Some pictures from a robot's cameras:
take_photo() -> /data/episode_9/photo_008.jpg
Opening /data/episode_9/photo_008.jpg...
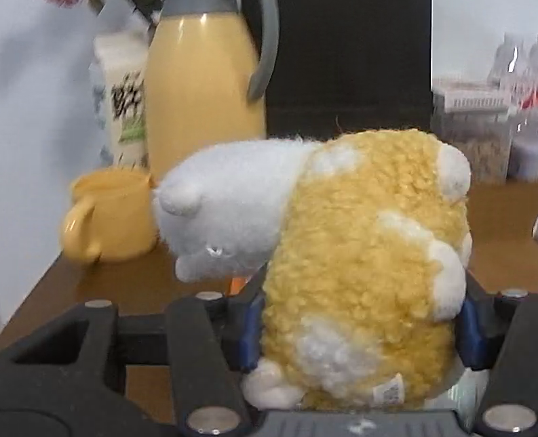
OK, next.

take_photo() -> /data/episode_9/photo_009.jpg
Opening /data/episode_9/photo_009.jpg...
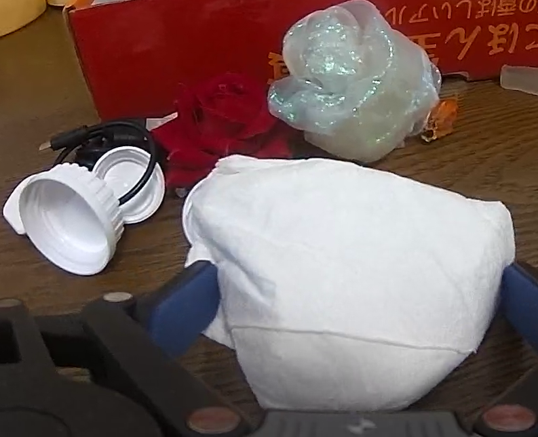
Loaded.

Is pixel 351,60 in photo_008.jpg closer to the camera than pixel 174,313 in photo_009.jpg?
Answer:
No.
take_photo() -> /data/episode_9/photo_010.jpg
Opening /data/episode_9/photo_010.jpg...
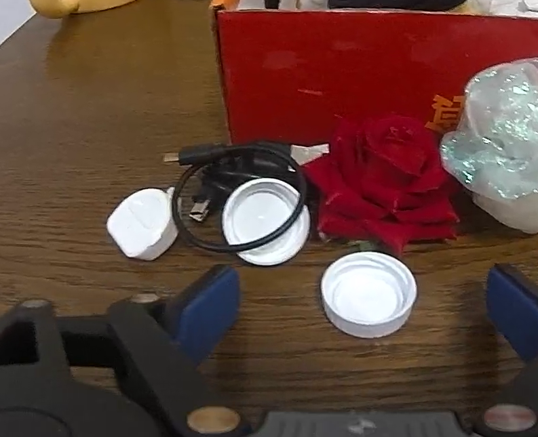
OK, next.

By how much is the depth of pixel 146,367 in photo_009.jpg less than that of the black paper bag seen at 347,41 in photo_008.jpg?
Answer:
0.547 m.
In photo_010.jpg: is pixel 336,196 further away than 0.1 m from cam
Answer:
Yes.
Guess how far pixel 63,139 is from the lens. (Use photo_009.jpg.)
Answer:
Approx. 0.206 m.
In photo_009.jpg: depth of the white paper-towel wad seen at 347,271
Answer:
Approx. 0.133 m.
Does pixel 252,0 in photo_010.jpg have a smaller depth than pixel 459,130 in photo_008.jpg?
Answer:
Yes.
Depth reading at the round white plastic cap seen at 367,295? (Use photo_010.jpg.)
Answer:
Approx. 0.159 m.
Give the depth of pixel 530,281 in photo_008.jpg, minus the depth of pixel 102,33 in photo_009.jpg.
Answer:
0.232 m.
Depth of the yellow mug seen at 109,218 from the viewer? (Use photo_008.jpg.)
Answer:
Approx. 0.531 m.
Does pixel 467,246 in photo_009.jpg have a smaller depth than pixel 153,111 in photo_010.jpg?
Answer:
Yes.
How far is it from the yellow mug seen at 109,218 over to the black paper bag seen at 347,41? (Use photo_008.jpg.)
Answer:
Approx. 0.371 m.
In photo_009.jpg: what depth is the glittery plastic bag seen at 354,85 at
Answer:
Approx. 0.178 m.
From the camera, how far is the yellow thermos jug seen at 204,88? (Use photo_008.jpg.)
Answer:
Approx. 0.509 m.
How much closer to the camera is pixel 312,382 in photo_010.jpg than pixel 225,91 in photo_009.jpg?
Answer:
0.052 m.
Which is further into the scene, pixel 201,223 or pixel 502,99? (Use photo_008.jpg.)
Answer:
Pixel 502,99.
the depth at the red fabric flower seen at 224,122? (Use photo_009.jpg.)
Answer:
Approx. 0.195 m.
